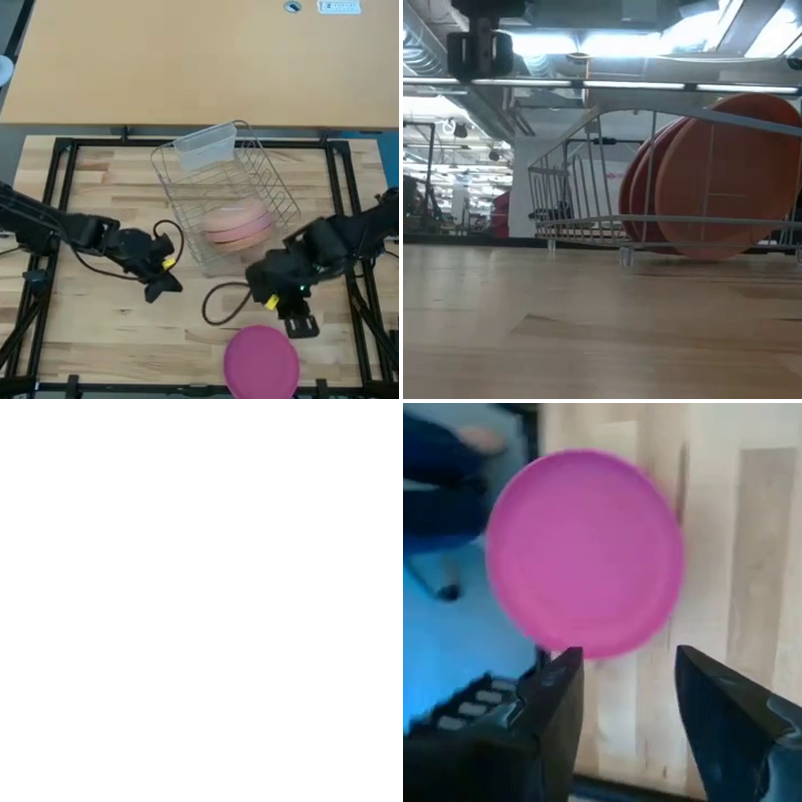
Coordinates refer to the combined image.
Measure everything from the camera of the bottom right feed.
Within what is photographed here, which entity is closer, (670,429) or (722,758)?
(722,758)

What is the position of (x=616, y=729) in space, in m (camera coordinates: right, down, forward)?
(0.015, 0.143, 0.407)

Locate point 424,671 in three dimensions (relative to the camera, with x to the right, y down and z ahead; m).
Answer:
(-0.633, 0.246, 1.271)

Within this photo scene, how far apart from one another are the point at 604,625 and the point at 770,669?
0.16 metres

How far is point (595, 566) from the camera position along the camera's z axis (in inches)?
14.00

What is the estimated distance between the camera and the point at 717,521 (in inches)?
12.68

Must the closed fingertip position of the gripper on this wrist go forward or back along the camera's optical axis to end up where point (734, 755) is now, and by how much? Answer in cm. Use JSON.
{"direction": "back", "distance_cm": 3.6}

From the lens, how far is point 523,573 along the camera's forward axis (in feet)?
1.22

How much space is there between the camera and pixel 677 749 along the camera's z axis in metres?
0.39

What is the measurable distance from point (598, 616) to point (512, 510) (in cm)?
13.3

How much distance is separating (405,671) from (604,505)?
4.101ft

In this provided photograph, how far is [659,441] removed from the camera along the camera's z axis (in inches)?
12.60

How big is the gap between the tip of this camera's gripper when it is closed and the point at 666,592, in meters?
0.22

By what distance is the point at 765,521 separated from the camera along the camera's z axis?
0.31 metres

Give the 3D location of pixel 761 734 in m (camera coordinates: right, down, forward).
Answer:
(0.028, 0.023, 0.064)

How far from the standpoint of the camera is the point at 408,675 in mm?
1299

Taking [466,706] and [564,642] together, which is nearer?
[564,642]

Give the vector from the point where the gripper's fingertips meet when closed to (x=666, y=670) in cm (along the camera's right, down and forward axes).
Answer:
(5.6, 5.2, 26.3)

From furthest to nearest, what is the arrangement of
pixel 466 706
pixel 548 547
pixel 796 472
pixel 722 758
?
1. pixel 466 706
2. pixel 548 547
3. pixel 796 472
4. pixel 722 758

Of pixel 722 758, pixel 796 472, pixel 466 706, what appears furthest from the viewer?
pixel 466 706

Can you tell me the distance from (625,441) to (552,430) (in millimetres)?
74

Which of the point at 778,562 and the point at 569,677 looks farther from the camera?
the point at 778,562

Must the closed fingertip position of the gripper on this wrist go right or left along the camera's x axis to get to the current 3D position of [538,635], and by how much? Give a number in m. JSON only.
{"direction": "left", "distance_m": 0.075}

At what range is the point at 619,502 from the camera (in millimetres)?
331

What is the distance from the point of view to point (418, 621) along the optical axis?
122.2 cm

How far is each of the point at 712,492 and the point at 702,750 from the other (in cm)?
27.4

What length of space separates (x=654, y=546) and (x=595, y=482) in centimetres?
8.0
